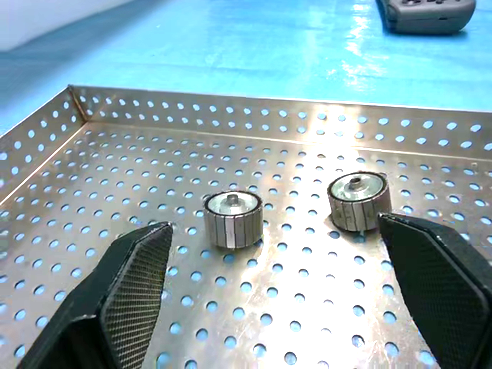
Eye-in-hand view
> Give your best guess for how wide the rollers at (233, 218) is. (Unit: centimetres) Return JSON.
{"answer_cm": 4.0}
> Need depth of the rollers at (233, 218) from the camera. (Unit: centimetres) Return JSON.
{"answer_cm": 20.1}
